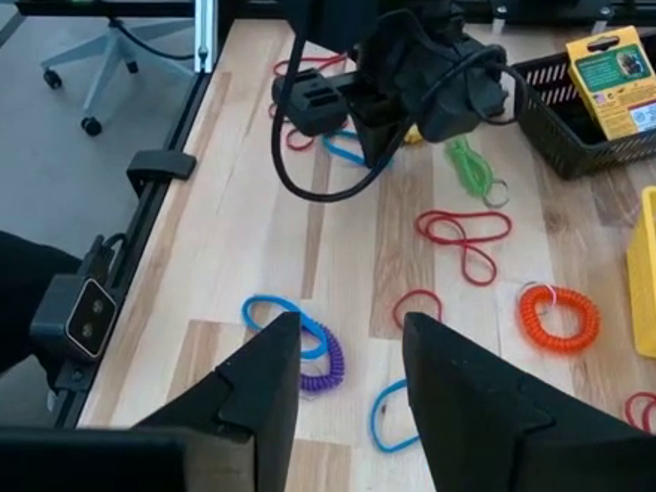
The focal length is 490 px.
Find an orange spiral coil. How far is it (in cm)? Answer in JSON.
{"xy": [541, 292], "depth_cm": 34.7}
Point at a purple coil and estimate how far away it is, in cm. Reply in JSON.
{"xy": [321, 382], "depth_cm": 32.1}
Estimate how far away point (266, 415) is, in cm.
6.4
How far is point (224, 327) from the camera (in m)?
0.352
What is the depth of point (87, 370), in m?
0.335
